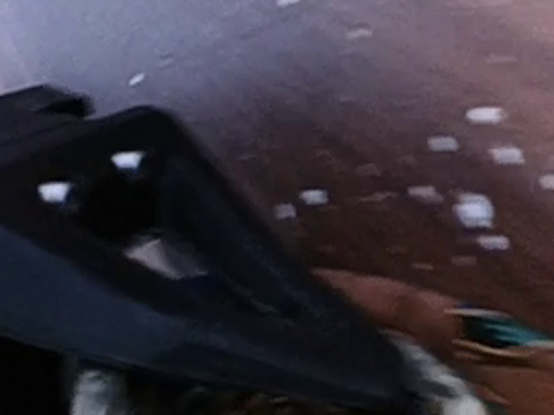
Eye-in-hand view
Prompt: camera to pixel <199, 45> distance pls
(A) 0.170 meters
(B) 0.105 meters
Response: (A) 0.170 meters

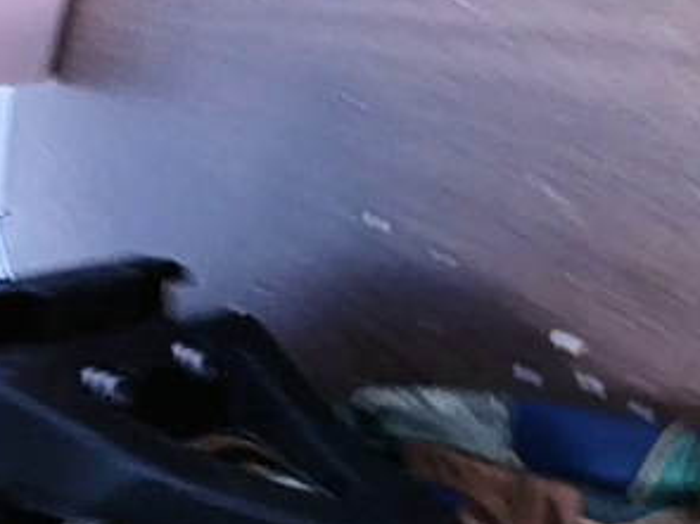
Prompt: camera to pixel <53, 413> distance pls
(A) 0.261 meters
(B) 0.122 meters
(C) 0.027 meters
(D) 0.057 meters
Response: (B) 0.122 meters

